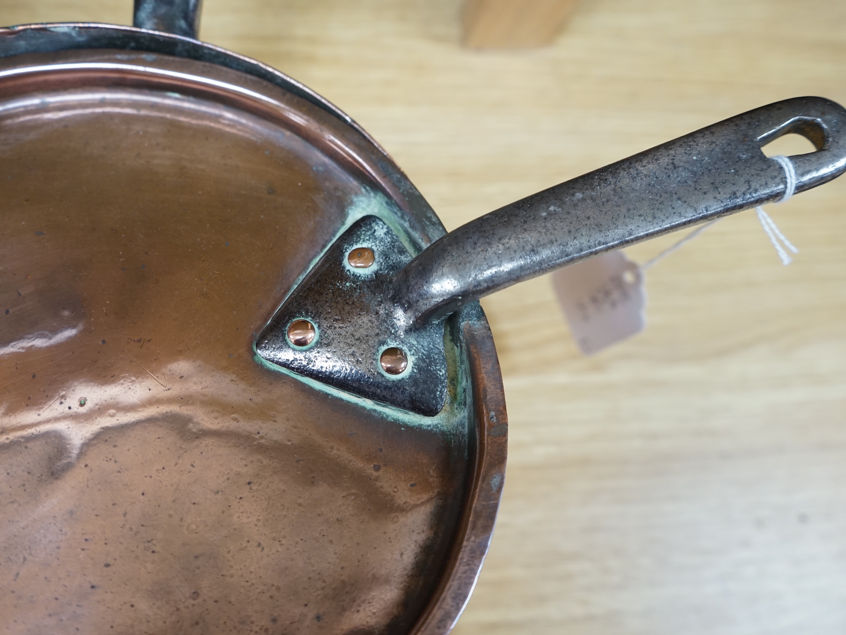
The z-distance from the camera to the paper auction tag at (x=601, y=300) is 54 centimetres.
